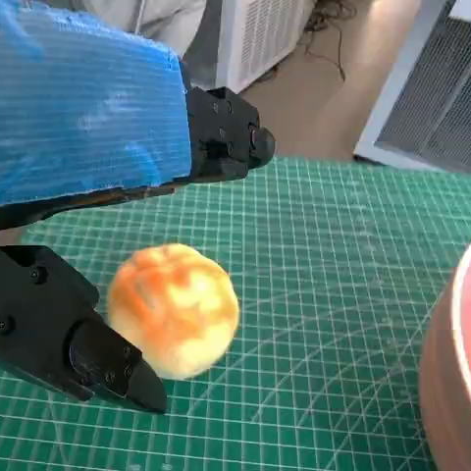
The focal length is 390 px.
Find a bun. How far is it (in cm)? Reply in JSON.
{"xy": [173, 309], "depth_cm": 19.5}
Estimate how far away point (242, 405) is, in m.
0.211
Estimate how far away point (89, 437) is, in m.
0.197
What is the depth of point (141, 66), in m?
0.075
